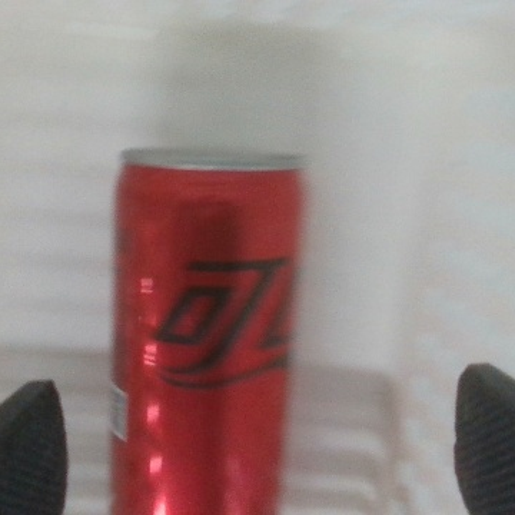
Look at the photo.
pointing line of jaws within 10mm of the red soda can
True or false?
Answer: false
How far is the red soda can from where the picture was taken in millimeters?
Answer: Somewhere near 178mm.
